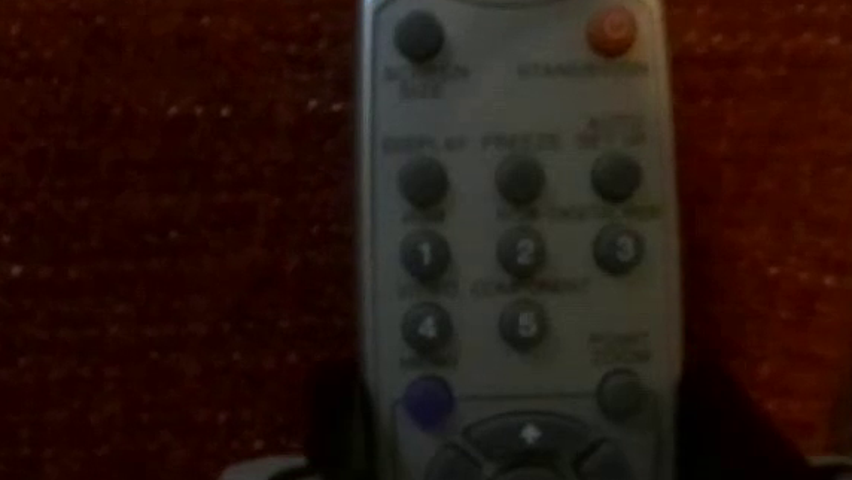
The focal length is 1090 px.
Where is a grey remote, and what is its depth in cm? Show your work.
Location: (517, 231)
Opposite edges: (361, 305), (680, 301)
Size in pixels = sqrt((680 - 361)^2 + (305 - 301)^2) = 319 px
Actual size: about 4.7 cm
Distance = focal length * actual size / size in pixels = 1090 * 4.7 / 319 = 16.1 cm
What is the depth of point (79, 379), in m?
0.18
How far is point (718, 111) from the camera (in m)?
0.17
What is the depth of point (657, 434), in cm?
16.1
